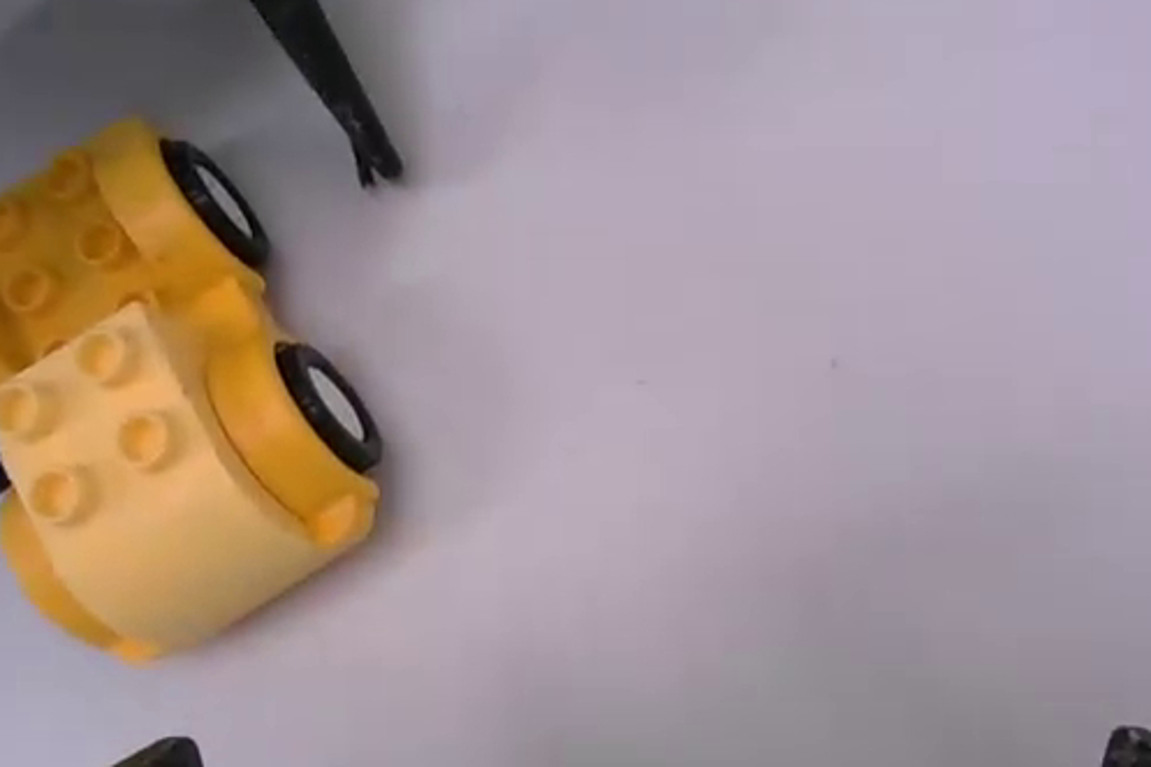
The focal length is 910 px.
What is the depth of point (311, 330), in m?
0.184
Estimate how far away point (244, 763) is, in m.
0.172
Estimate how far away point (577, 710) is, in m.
0.167
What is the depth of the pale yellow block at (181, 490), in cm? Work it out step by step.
Actual span ≈ 5.3 cm
Endpoints: (83, 335), (256, 607)
Span in the image = √((256 − 83)² + (607 − 335)²) = 322 px
Depth = focal length × actual span / span in the image = 910 × 5.3 / 322 = 15.0 cm
